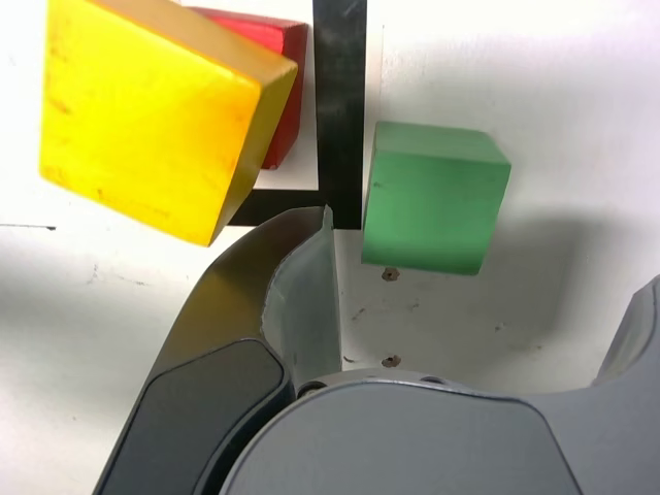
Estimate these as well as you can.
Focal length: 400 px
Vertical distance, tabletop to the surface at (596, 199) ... 0 mm
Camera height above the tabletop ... 156 mm
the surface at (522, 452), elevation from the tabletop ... 123 mm
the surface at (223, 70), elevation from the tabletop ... 80 mm
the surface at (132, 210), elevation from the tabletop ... 81 mm
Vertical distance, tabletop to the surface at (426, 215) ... 40 mm
